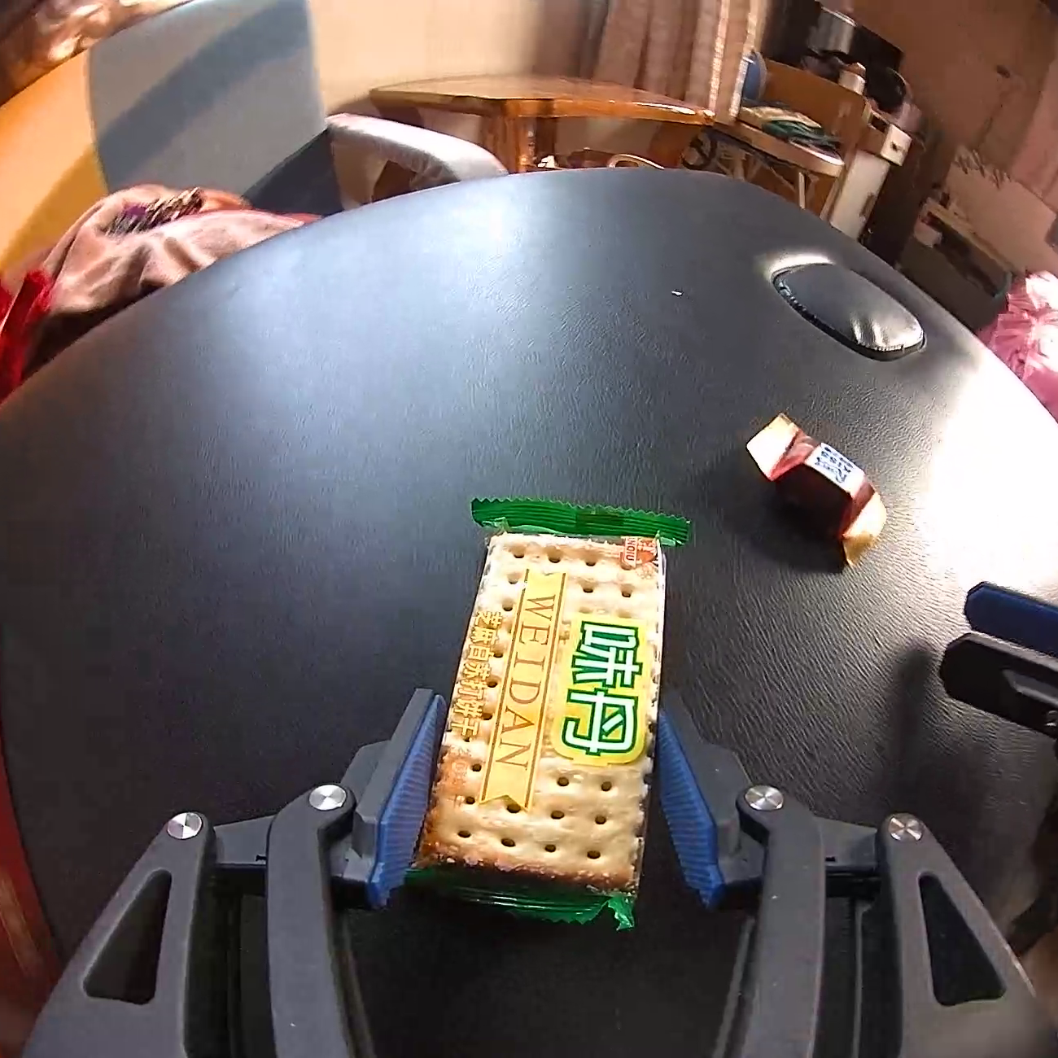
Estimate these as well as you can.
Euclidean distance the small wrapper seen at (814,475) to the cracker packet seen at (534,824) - 142 mm
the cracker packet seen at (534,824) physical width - 46 mm
